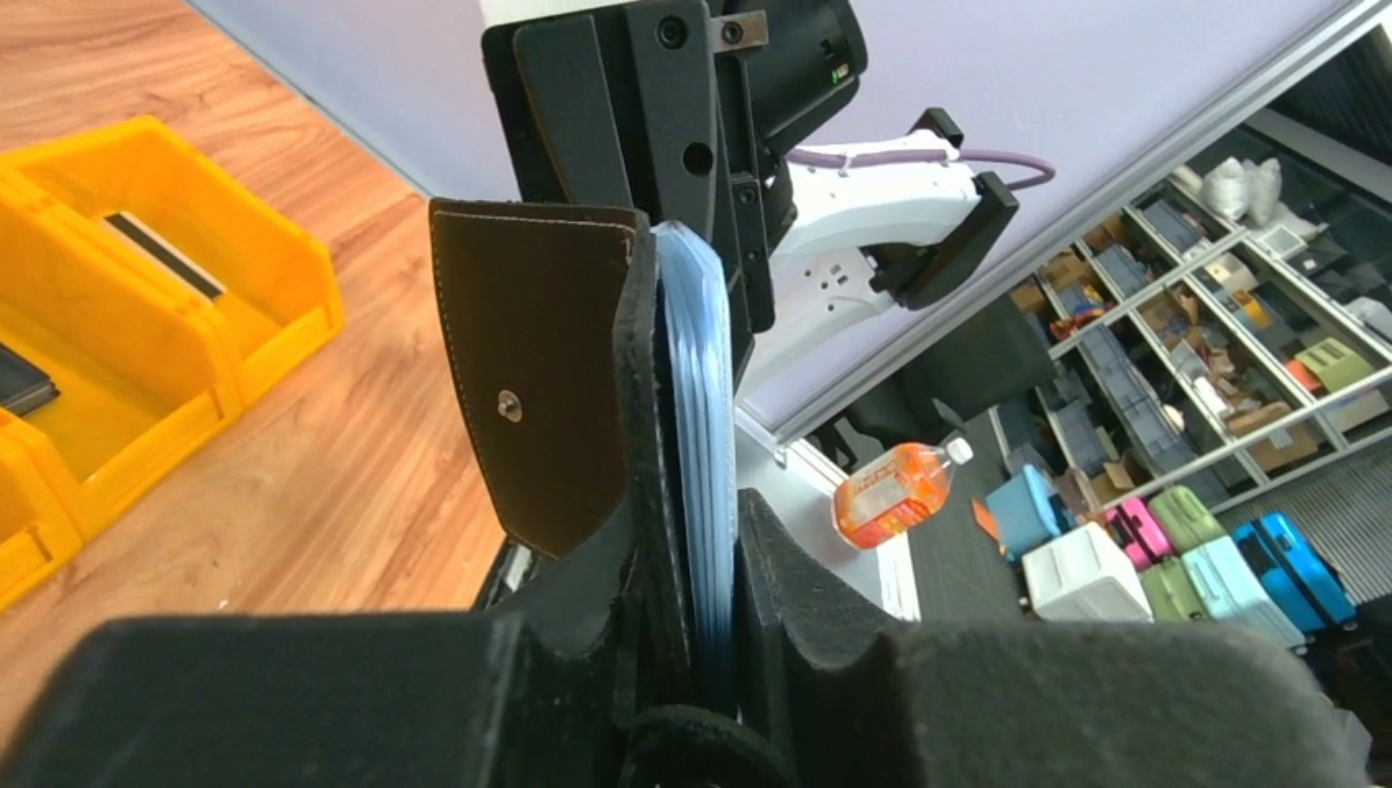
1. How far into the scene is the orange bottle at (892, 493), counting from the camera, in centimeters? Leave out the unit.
93.0
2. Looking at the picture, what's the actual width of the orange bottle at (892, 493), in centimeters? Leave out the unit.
9.8
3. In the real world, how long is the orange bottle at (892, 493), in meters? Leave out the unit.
0.210
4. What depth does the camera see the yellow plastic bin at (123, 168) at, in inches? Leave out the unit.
18.7
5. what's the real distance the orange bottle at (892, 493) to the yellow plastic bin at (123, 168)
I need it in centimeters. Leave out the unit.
83.1
